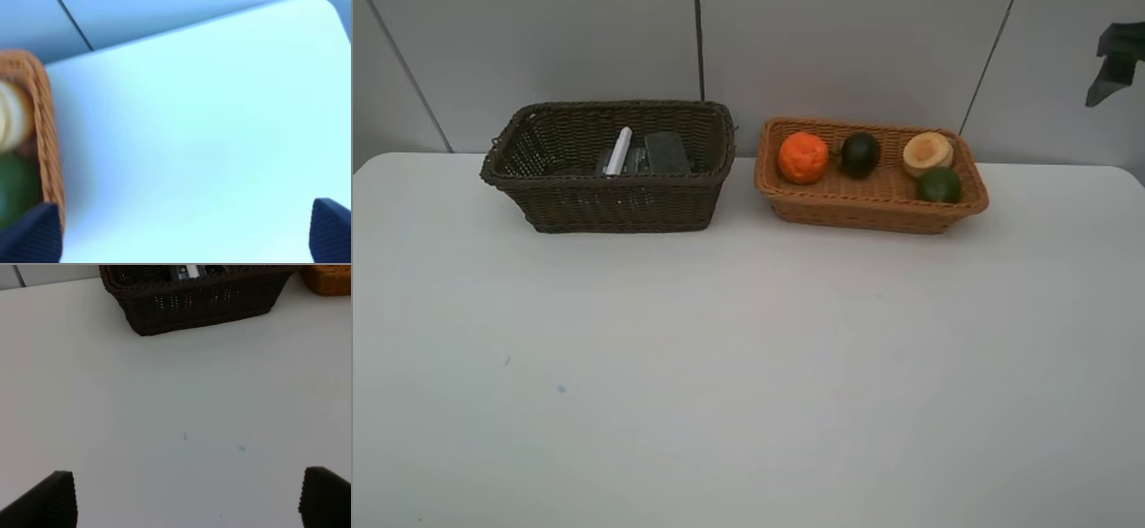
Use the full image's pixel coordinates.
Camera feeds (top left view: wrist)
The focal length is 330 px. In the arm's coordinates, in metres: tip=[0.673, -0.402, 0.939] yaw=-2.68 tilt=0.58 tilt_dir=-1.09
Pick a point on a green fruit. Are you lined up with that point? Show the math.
Green fruit: pixel (14, 187)
Where the gripper would land: (181, 204)
Offset right in the image ~ -0.140 m
Offset up in the image ~ 0.016 m
Image right, in the arm's axes = (cos(yaw), sin(yaw)) = (cos(-2.68), sin(-2.68)) = (-0.895, -0.445)
Image up, in the arm's axes = (-sin(yaw), cos(yaw)) = (0.445, -0.895)
Move = offset right * image right + offset up * image up = -0.140 * (-0.895, -0.445) + 0.016 * (0.445, -0.895) = (0.132, 0.048) m
New position = tip + move = (0.673, -0.402) + (0.132, 0.048) = (0.805, -0.354) m
Length of the move = sqrt(0.132**2 + 0.048**2) = 0.140 m
Lined up (within 0.02 m)? 0.140 >= 0.02, so no
